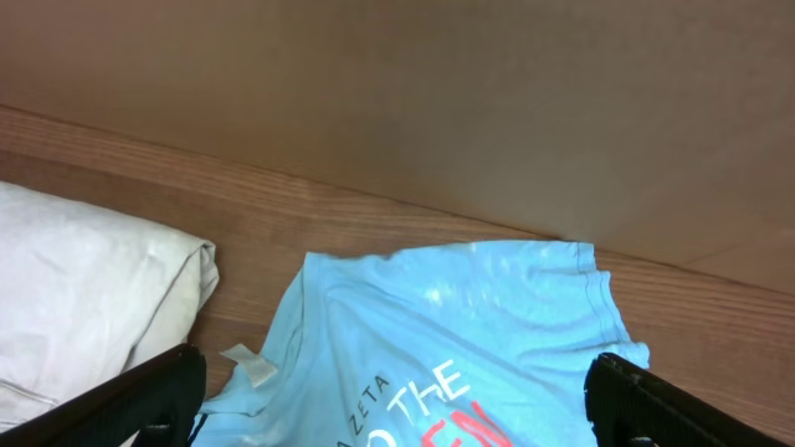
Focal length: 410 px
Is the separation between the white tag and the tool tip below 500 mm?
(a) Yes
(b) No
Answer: a
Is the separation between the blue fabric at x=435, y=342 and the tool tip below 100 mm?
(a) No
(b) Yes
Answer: a
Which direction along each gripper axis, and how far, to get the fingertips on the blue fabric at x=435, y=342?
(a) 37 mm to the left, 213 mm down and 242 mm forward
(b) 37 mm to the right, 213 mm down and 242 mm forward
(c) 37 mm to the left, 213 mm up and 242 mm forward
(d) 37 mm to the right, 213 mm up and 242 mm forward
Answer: b
